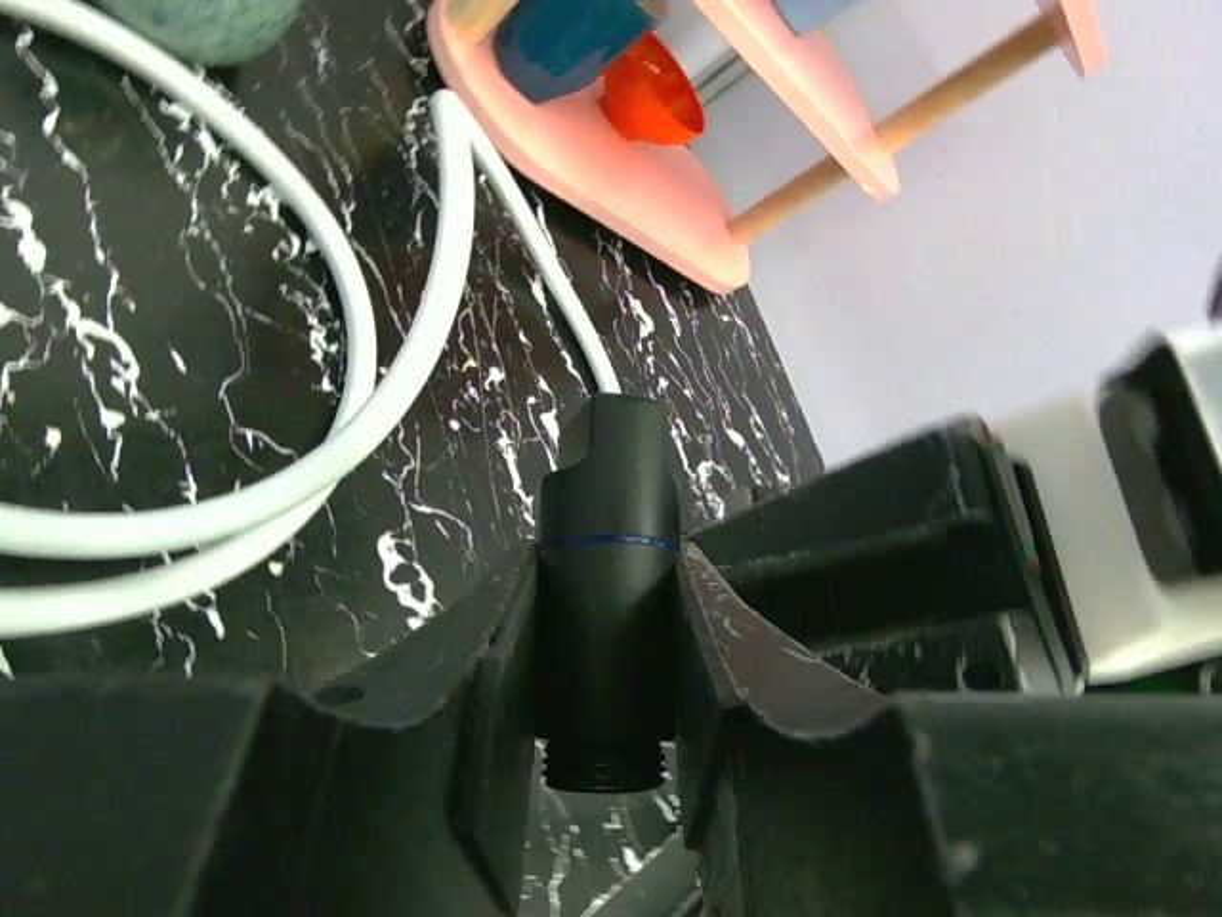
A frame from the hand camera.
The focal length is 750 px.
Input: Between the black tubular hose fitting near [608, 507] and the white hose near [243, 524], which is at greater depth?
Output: My answer is the white hose.
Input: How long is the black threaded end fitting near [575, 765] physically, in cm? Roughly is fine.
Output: I make the black threaded end fitting near [575, 765] about 2 centimeters.
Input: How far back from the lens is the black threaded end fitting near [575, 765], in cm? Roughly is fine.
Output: The camera is 12 centimeters from the black threaded end fitting near [575, 765].
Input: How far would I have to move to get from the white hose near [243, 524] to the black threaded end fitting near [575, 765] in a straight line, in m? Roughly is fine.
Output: Around 0.19 meters, point to point.
